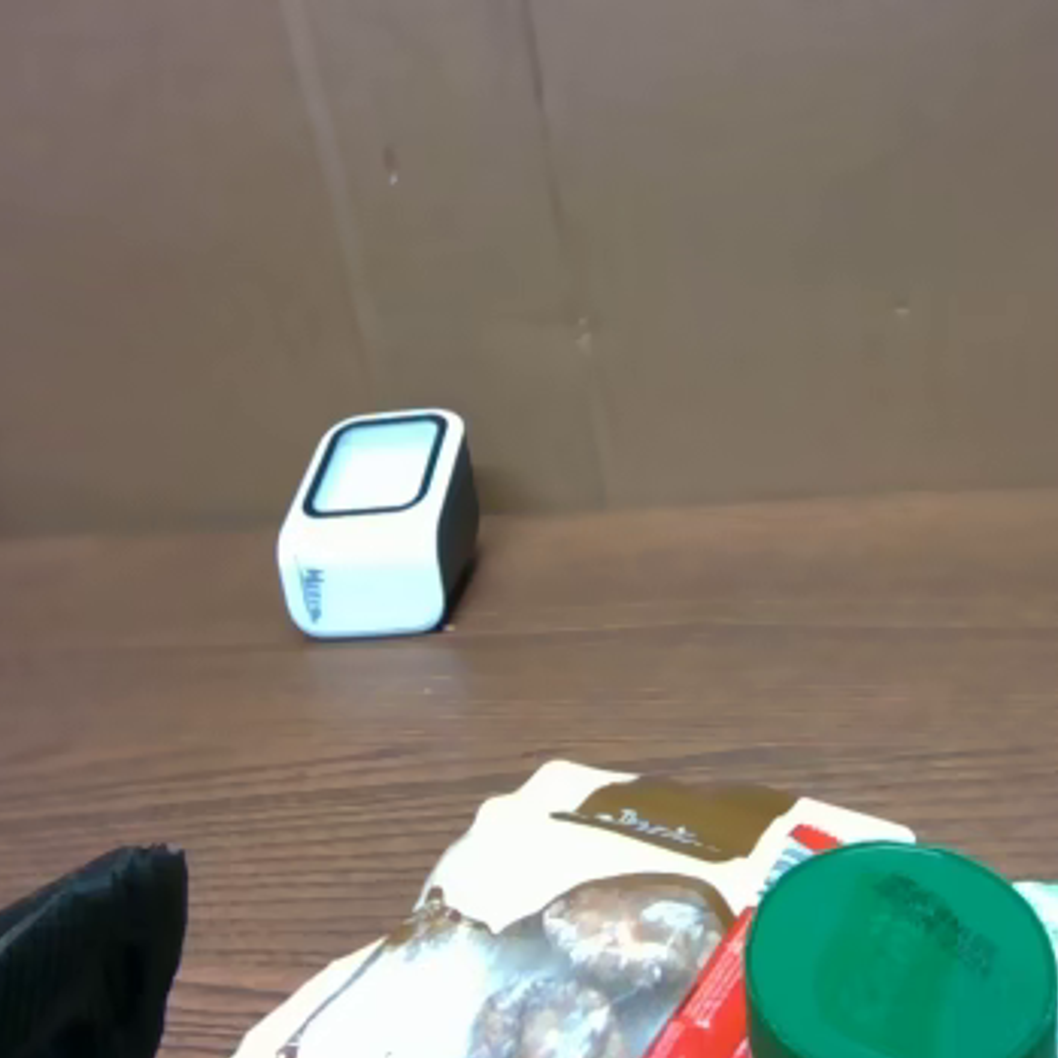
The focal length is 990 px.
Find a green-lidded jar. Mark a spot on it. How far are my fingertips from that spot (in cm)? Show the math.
Where the fingertips would meet: at (656, 903), depth ≈ 9.5 cm
Green-lidded jar: at (898, 944), depth ≈ 20.9 cm
Forward = object depth - fingertip depth = 20.9 - 9.5 = 11.4 cm
Right of the fingertips ≈ 5.1 cm
Down from the fingertips ≈ 5.1 cm
Total distance = sqrt(forward^2 + right^2 + down^2) = sqrt(11.4^2 + 5.1^2 + 5.1^2) = 13.5 cm
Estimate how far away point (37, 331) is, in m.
0.683
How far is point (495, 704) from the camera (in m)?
0.461
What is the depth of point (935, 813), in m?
0.360
